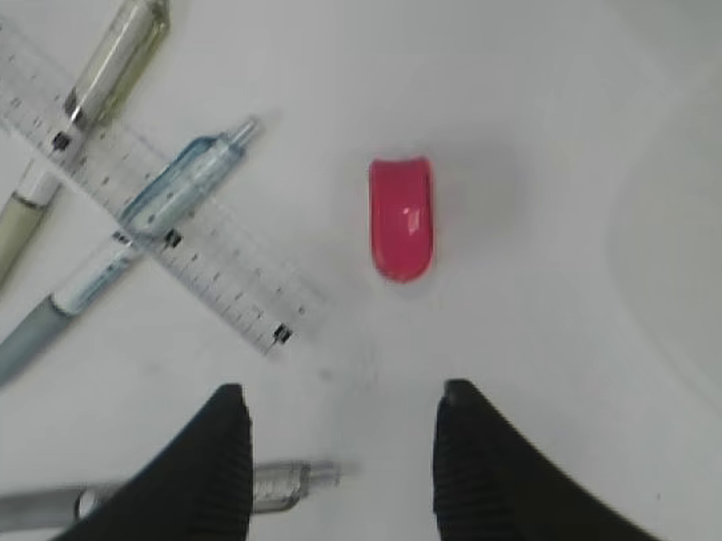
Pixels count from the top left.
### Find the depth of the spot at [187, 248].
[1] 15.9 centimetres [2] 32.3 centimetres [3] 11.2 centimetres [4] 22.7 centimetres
4

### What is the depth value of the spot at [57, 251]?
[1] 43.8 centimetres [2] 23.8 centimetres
2

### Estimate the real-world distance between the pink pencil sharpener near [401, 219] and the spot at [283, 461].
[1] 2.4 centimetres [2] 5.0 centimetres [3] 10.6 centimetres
3

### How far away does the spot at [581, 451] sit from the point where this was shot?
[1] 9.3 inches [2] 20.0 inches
1

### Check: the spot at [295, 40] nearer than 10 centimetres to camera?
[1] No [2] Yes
1

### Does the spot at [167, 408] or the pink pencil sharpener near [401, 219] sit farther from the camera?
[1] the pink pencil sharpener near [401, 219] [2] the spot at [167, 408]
2

